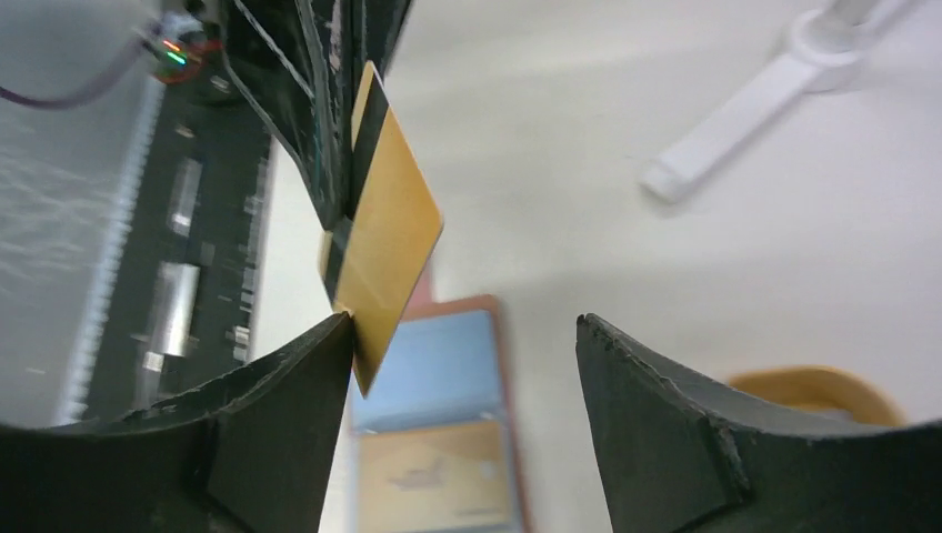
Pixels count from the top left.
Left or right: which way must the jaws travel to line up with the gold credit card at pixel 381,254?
left
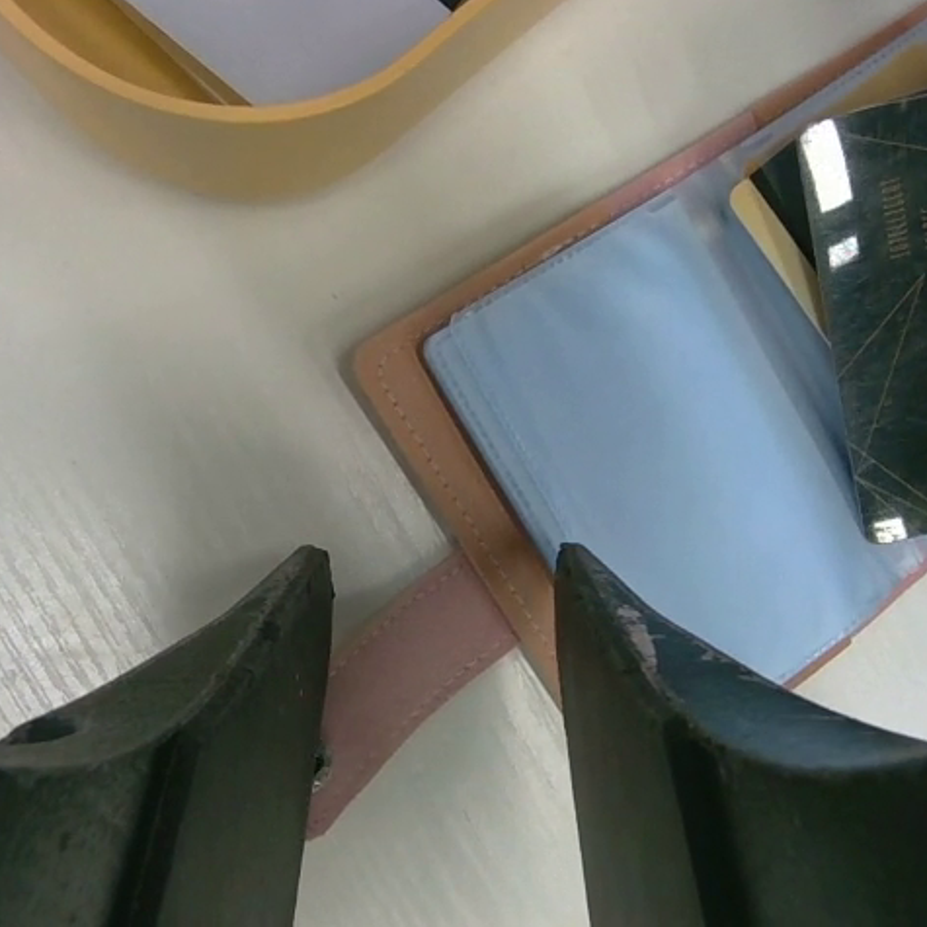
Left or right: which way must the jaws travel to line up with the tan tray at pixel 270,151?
left
